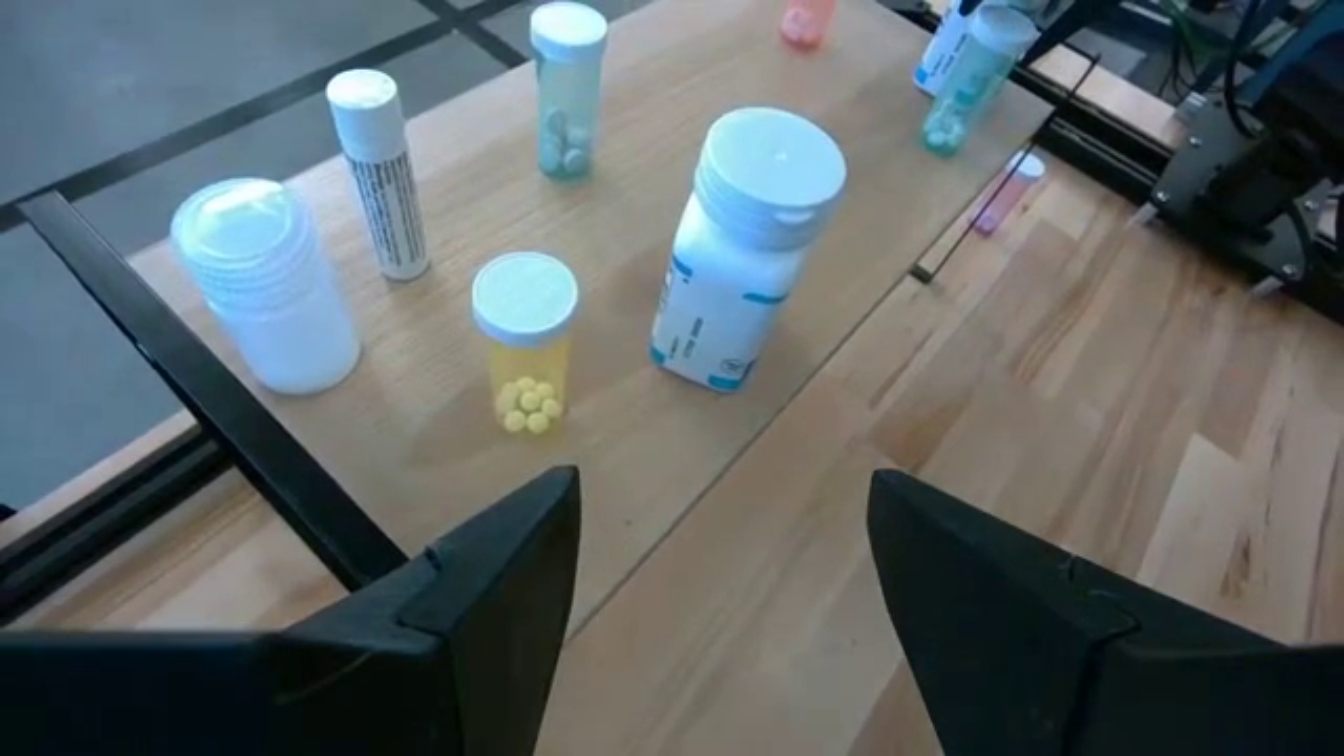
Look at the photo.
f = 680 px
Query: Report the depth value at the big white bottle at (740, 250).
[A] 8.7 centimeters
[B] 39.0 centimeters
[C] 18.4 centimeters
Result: [C] 18.4 centimeters
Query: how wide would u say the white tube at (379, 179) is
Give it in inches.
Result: 0.7 inches
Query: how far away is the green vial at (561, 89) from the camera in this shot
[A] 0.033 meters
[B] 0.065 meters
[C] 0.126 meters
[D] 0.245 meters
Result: [D] 0.245 meters
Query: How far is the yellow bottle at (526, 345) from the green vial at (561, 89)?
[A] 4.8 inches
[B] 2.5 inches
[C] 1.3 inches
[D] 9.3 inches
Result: [A] 4.8 inches
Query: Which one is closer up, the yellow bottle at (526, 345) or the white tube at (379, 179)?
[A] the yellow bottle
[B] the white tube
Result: [A] the yellow bottle
